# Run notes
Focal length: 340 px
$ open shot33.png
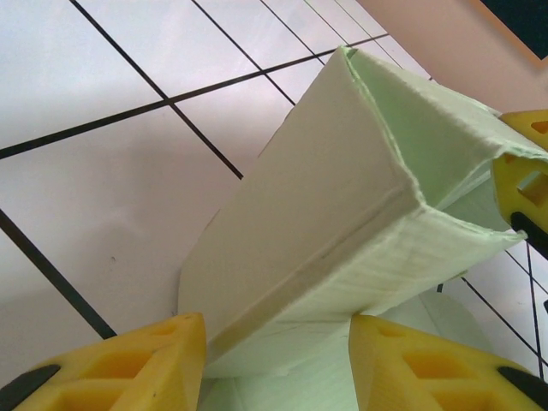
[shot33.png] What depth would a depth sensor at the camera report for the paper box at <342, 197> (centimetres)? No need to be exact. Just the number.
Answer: 7
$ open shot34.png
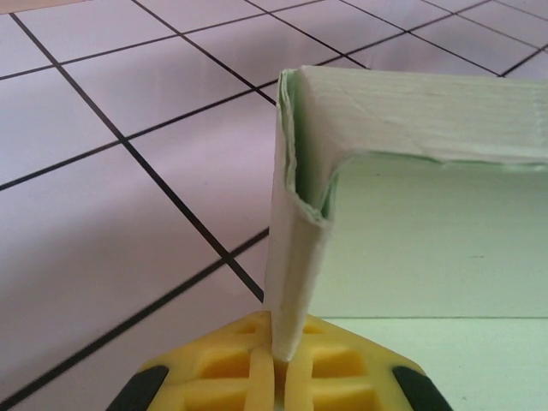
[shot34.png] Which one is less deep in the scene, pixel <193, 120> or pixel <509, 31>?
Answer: pixel <193, 120>
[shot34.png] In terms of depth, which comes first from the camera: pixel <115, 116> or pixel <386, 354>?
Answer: pixel <386, 354>
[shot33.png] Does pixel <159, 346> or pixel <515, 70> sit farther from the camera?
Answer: pixel <515, 70>
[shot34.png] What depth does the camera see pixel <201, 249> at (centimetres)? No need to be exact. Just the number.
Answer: 15
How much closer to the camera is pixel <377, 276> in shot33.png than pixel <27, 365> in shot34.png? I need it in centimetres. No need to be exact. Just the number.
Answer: 5
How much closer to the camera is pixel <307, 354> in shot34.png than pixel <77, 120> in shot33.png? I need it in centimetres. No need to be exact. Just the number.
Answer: 8
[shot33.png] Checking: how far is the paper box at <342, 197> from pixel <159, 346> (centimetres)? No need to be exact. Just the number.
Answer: 5
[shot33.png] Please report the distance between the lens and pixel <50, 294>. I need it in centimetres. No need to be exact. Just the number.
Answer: 11
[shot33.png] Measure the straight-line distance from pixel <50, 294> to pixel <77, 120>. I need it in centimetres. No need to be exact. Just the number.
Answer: 8
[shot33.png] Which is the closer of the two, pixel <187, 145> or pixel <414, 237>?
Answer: pixel <414, 237>
